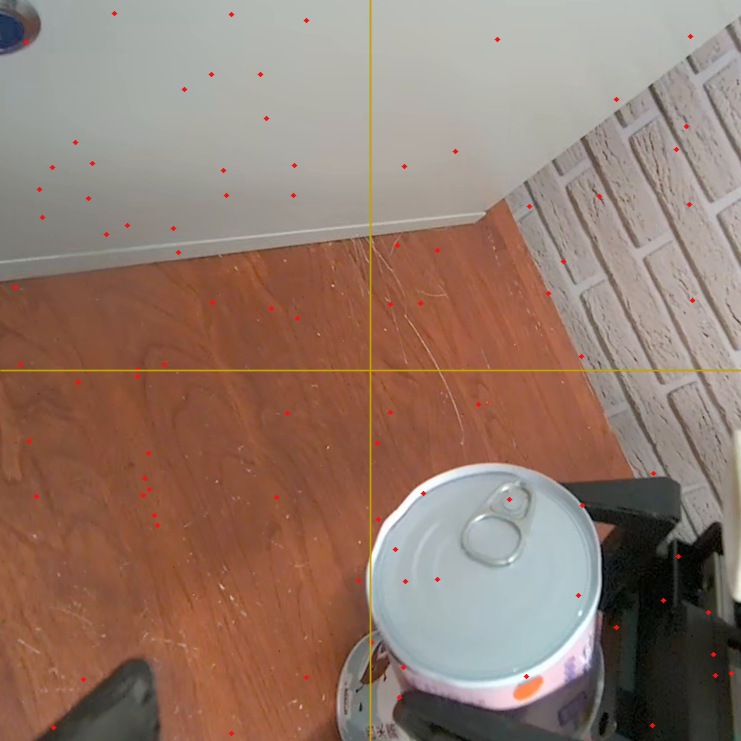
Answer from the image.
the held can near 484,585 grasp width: 73 mm
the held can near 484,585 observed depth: 192 mm
